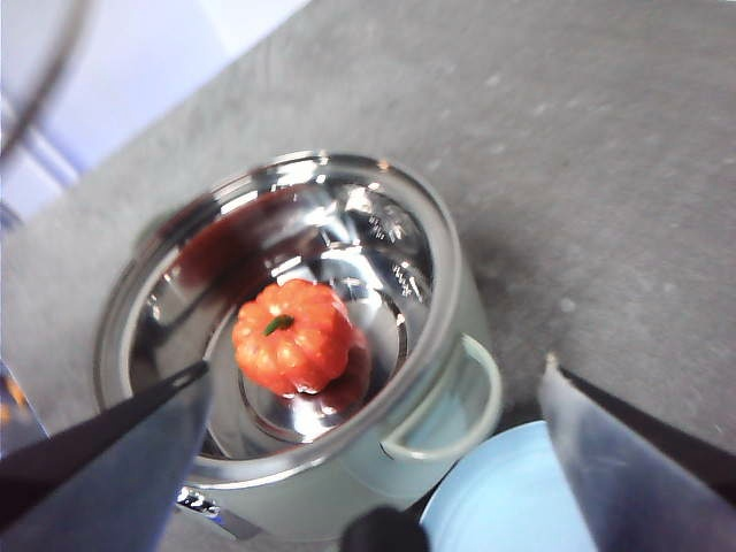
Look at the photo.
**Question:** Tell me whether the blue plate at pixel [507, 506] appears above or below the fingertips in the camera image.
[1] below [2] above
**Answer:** [1]

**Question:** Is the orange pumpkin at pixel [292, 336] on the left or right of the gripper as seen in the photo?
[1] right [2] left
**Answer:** [2]

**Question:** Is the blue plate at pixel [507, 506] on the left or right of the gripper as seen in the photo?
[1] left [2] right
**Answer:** [2]

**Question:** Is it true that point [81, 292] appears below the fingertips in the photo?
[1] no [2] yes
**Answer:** [1]

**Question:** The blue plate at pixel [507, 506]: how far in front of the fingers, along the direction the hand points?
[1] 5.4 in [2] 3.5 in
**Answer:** [1]

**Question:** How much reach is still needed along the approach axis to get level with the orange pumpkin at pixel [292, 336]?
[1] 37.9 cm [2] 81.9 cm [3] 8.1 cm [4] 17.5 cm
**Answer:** [4]

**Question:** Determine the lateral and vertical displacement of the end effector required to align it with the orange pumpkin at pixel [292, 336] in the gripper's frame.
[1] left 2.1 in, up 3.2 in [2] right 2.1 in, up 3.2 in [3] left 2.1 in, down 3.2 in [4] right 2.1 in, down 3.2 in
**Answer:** [3]

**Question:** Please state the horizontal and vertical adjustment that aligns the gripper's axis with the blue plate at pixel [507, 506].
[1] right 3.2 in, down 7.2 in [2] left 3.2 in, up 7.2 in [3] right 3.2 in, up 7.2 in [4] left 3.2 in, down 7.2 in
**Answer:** [1]

